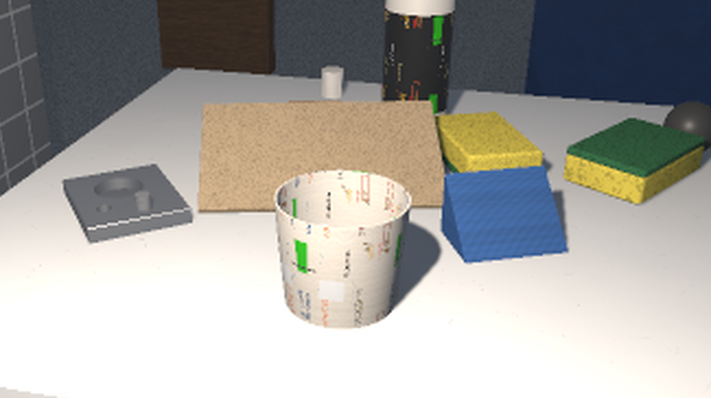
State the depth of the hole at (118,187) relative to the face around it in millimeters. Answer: 9 millimetres
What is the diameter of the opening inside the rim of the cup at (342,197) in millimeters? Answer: 72 millimetres
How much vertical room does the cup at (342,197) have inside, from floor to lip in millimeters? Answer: 58 millimetres
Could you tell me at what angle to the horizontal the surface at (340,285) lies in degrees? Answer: 85°
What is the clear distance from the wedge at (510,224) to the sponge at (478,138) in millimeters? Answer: 56 millimetres
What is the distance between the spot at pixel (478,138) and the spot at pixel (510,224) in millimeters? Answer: 121 millimetres
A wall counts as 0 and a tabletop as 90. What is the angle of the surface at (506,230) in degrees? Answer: 48°
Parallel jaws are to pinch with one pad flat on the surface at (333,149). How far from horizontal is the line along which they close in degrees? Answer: 64°
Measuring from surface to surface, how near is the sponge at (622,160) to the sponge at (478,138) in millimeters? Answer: 20 millimetres
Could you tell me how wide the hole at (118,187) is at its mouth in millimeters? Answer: 35 millimetres
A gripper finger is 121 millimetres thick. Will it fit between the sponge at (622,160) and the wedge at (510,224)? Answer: No
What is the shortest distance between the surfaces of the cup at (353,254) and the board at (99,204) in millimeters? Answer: 102 millimetres
